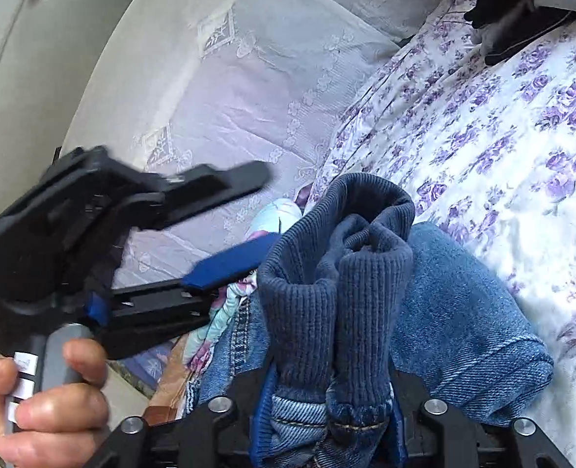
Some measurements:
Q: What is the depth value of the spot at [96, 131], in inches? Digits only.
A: 39.8
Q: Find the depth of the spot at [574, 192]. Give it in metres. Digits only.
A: 0.094
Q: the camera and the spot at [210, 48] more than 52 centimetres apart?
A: yes
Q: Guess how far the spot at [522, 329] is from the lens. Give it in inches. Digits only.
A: 2.8
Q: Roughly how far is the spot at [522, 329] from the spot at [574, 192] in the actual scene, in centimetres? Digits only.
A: 8.3
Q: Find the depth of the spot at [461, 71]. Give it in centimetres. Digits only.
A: 47.8
